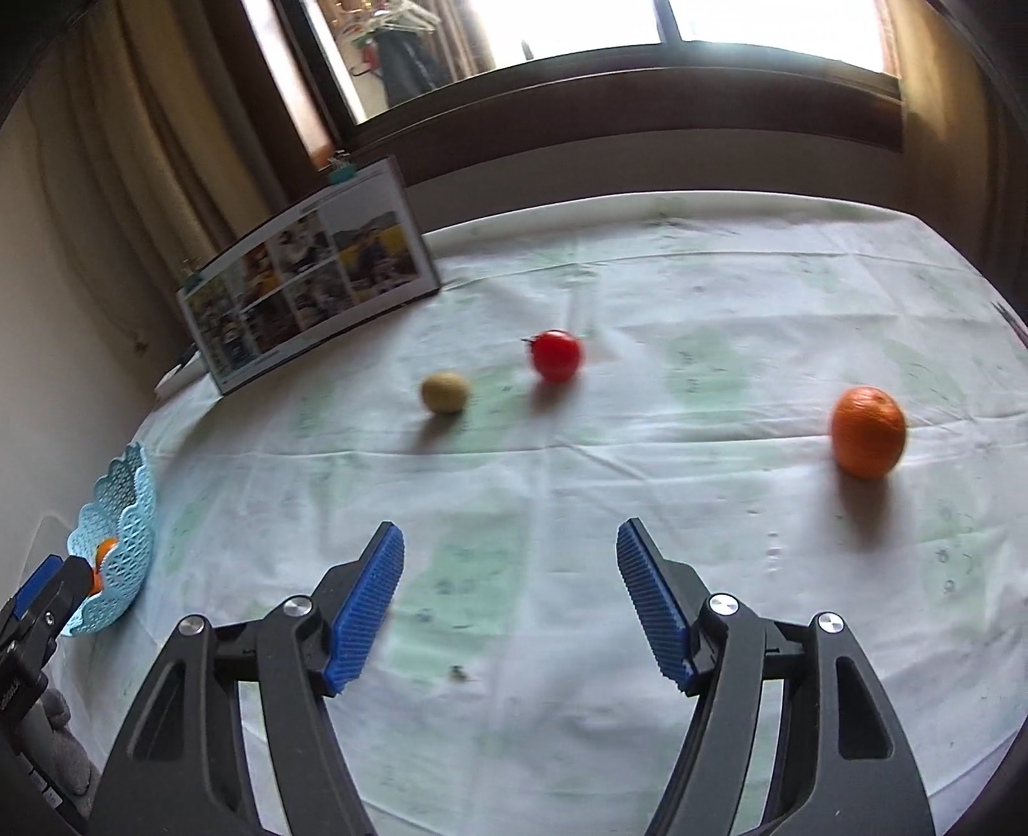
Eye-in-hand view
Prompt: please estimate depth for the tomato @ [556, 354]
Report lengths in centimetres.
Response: 20.5

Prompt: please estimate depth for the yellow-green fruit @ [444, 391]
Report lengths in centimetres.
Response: 21.4

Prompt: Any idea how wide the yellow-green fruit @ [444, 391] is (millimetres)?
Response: 28

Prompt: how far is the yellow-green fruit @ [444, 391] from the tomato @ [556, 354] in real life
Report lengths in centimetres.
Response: 6.4

